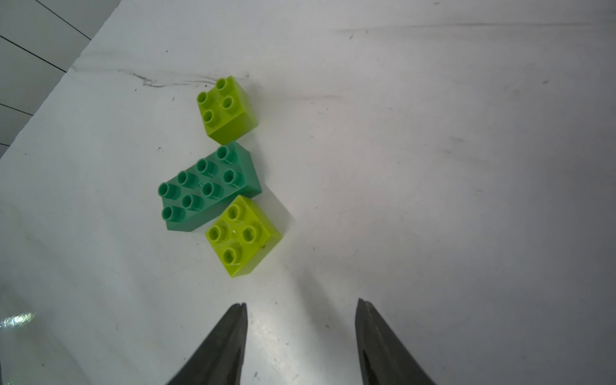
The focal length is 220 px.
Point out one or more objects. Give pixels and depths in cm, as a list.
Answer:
- dark green brick [207, 186]: 13.4 cm

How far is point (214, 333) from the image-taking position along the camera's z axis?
75 mm

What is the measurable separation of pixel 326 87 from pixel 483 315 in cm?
14.4

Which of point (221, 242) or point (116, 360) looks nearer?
point (221, 242)

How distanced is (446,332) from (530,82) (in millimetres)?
124

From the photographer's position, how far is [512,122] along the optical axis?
10.9 centimetres

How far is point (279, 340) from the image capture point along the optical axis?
0.122 m

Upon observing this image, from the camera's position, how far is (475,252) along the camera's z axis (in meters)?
0.103

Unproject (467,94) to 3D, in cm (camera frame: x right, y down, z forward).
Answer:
(9.2, -5.0, 11.8)

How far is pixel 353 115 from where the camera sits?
13.6cm

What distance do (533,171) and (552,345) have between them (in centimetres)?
6.9

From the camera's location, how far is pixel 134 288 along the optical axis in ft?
0.532

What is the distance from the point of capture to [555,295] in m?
0.091

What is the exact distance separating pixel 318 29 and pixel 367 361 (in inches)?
7.52

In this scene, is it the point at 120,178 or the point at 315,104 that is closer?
the point at 315,104

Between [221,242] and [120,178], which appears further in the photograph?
[120,178]

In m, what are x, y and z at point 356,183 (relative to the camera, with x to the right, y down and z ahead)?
(0.033, -0.005, 0.127)

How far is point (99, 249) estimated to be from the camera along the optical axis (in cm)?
18.2
